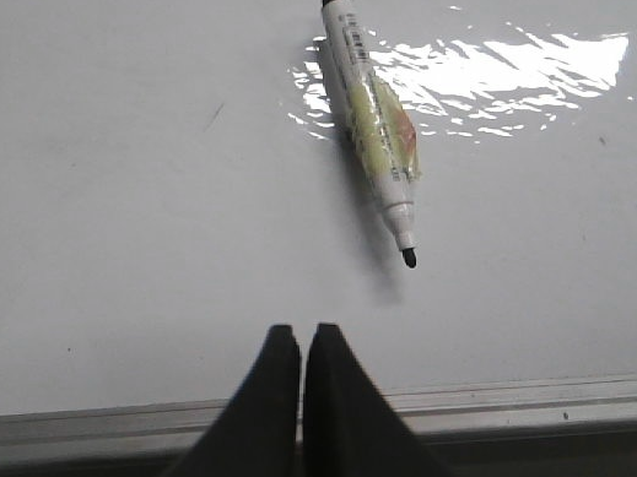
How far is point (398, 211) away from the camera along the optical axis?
9.68 inches

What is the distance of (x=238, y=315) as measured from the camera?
0.840ft

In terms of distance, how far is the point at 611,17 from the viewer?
0.30 m

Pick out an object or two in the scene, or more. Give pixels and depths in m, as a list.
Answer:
- whiteboard (96, 172): 0.267 m
- uncapped marker (370, 126): 0.254 m

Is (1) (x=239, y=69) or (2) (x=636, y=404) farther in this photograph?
(1) (x=239, y=69)

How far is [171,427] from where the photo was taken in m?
0.23

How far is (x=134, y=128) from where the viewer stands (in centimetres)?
27.3

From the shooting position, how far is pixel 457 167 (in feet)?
0.92

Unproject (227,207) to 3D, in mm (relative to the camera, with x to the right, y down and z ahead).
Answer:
(-40, -14, 267)

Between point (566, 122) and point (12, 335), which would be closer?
point (12, 335)

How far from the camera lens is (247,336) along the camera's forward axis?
0.25 meters

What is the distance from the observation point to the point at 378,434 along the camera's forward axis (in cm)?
8.0

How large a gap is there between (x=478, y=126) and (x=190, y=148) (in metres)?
0.14

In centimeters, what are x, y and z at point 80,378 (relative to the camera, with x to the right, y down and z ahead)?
(-9.5, 5.5, 24.4)

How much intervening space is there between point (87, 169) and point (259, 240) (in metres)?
0.08

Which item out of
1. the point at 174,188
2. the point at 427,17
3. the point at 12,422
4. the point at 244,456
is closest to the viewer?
the point at 244,456

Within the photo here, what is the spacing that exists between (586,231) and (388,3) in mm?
144

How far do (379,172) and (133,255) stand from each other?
111 millimetres
